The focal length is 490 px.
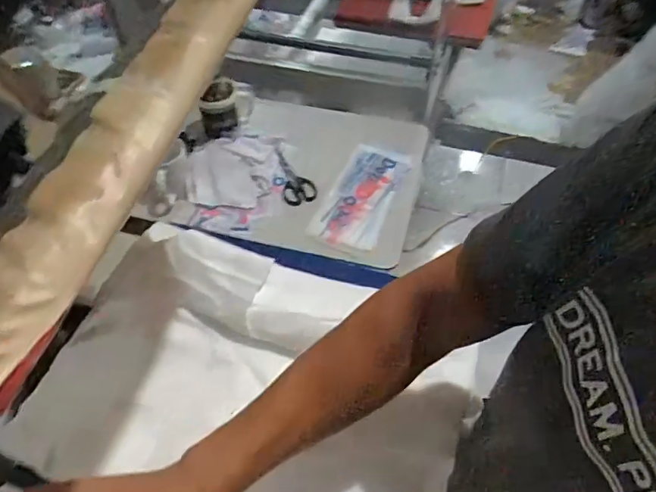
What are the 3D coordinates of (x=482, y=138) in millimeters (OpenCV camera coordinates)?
(668, -468, 2142)

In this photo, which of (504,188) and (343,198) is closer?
(343,198)

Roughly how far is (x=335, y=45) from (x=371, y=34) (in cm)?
11.2

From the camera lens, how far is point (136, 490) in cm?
36.5

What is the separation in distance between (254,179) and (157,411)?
520mm

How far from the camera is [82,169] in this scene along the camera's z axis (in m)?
0.23

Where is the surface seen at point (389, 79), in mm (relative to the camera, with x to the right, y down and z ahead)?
(156, -419, 1244)

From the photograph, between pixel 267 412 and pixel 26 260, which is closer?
pixel 26 260

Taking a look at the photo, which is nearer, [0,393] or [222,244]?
[0,393]

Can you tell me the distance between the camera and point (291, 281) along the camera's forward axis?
611 millimetres

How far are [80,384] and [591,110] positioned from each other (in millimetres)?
2192

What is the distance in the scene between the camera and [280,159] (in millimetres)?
1006

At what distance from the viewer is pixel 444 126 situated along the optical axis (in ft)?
7.05

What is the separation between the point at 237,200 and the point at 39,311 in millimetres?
768

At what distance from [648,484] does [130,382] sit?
490mm

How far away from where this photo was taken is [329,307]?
59.6 centimetres

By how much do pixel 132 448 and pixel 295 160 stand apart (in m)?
0.64

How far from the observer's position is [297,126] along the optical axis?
1078mm

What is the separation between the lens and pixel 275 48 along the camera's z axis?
1.25 m

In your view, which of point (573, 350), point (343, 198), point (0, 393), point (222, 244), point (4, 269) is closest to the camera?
point (0, 393)

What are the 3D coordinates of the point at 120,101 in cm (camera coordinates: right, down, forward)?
(-10.6, -7.4, 25.2)

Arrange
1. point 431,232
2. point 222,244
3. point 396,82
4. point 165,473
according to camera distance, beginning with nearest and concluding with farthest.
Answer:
point 165,473 → point 222,244 → point 396,82 → point 431,232

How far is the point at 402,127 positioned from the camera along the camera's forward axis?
109.8cm
